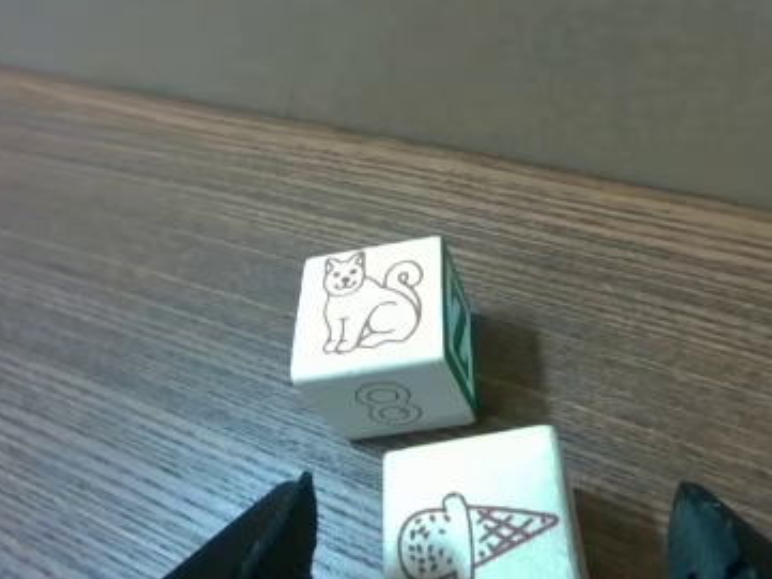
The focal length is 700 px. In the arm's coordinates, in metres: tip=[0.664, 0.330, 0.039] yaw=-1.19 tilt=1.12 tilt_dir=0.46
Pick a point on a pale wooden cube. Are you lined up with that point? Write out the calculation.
Pale wooden cube: at (486, 575)
Spot straight below the gripper: (502, 542)
Gap right in the image ~ -0.003 m
Gap up in the image ~ -0.004 m
Image right, in the arm's axes = (cos(yaw), sin(yaw)) = (cos(-1.19), sin(-1.19)) = (0.372, -0.928)
Image up, in the arm's axes = (-sin(yaw), cos(yaw)) = (0.928, 0.372)
Move = gap right * image right + gap up * image up = -0.003 * (0.372, -0.928) + (-0.004) * (0.928, 0.372) = (-0.005, 0.001) m
Goal = tip + move = (0.664, 0.330) + (-0.005, 0.001) = (0.659, 0.331) m
Distance to move = sqrt((-0.005)**2 + 0.001**2) = 0.005 m
Lined up (within 0.02 m)? 0.005 < 0.02, so yes
